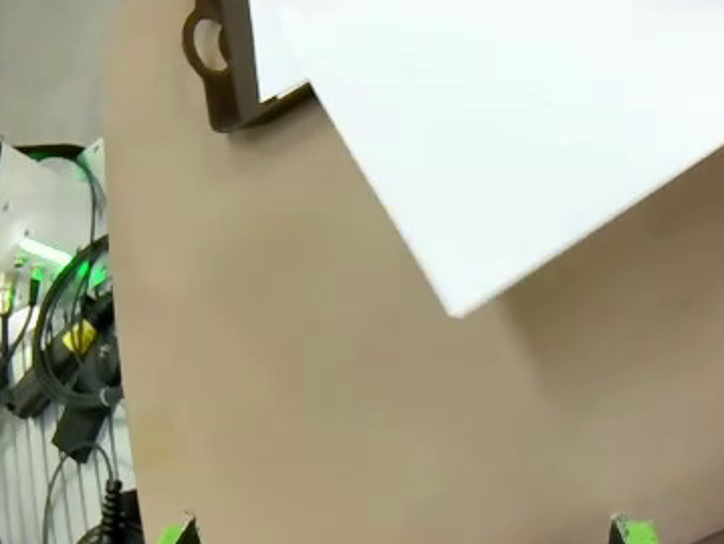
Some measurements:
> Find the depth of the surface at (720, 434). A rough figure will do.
Looks like 36 centimeters.
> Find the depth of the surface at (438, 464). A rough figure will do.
Looks like 43 centimeters.
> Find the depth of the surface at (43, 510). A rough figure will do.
Looks like 78 centimeters.
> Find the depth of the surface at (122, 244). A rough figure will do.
Looks like 66 centimeters.
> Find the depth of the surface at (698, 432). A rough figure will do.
Looks like 36 centimeters.
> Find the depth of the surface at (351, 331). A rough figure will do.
Looks like 50 centimeters.
